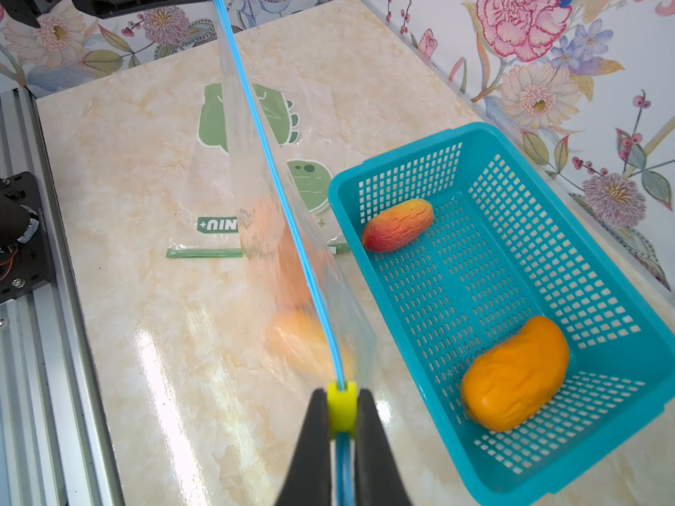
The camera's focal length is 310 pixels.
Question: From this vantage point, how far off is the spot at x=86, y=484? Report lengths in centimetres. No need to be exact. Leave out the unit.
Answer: 36

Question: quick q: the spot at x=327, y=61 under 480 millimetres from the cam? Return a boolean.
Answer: false

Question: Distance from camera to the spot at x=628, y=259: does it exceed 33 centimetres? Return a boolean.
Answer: true

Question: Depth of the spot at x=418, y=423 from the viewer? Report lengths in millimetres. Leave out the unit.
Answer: 375

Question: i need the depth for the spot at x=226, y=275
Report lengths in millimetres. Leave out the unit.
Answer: 451

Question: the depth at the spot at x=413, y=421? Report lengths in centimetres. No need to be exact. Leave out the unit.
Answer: 38

